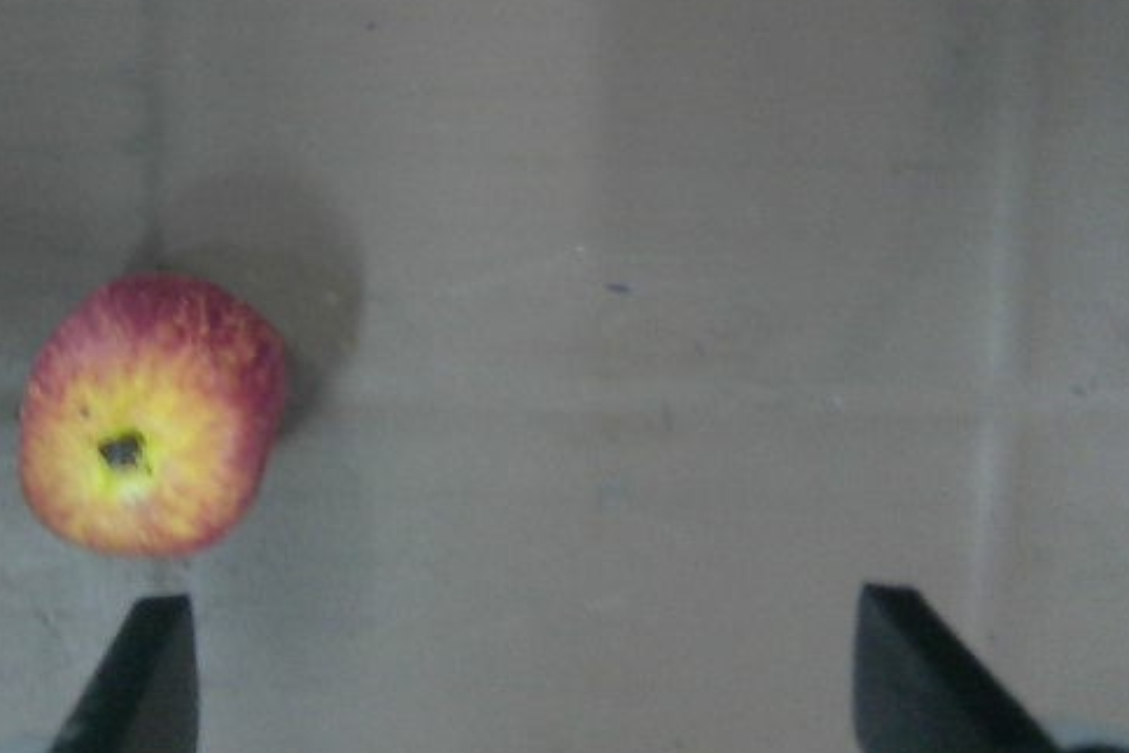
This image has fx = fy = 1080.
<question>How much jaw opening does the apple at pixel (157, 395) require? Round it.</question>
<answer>0.06 meters</answer>
